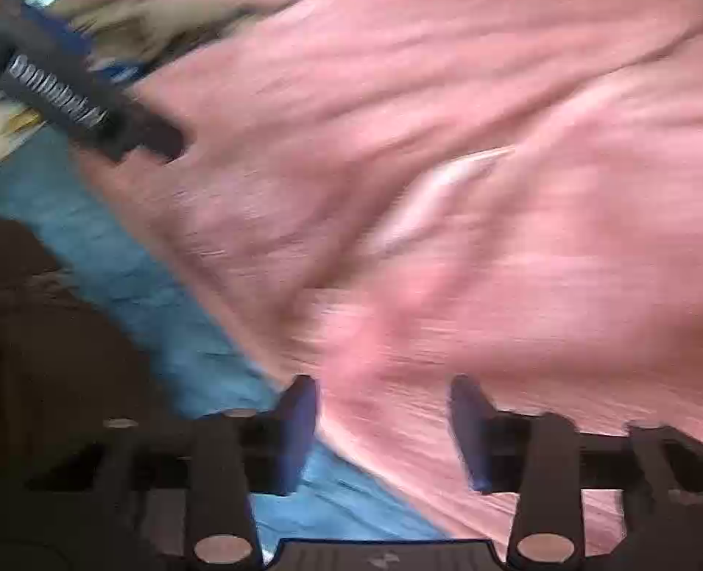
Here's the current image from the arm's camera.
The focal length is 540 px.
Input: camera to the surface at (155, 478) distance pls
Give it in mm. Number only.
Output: 80
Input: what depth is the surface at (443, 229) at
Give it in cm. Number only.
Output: 24.3
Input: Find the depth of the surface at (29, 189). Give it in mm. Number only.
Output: 358
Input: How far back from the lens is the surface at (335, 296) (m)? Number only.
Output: 0.232
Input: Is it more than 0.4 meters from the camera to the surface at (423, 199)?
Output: No.
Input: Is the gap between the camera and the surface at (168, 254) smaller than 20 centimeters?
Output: No.
